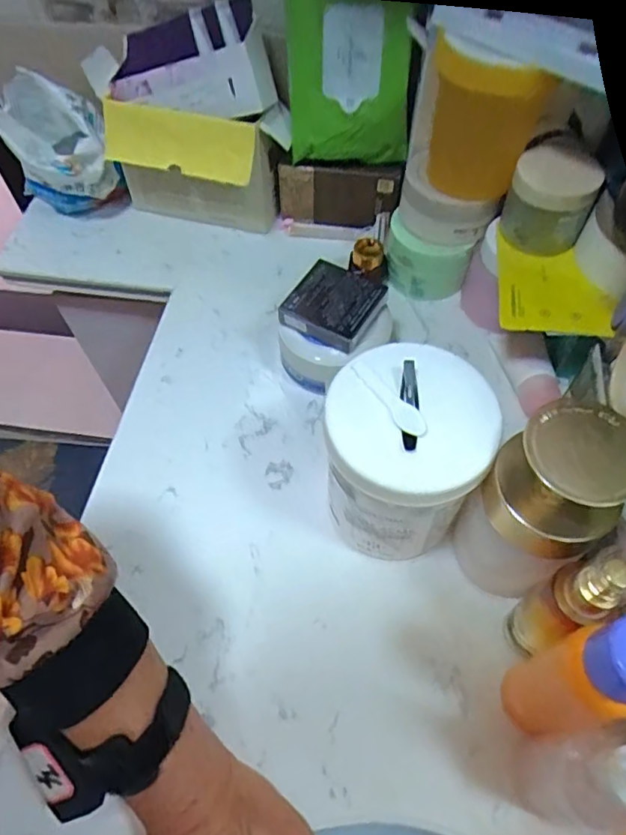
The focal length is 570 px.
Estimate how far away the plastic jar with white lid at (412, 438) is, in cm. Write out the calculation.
Edge pixels: (406, 342), (406, 560)
Physical size ≈ 15.4 cm
Apparent size = 560 - 342 = 218 px
Distance from the camera = focal length * physical size / apparent size = 570 * 15.4 / 218 = 40.3 cm
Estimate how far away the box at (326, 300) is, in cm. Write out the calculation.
Edge pixels: (295, 286), (371, 325)
Physical size ≈ 7.5 cm
Apparent size = sqrt((371 - 295)^2 + (325 - 286)^2) = 85 px
Distance from the camera = focal length * physical size / apparent size = 570 * 7.5 / 85 = 50.3 cm
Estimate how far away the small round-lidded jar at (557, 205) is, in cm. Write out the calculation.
Edge pixels: (573, 144), (526, 253)
Physical size ≈ 10.2 cm
Apparent size = sqrt((573 - 526)^2 + (253 - 144)^2) = 119 px
Distance from the camera = focal length * physical size / apparent size = 570 * 10.2 / 119 = 48.9 cm
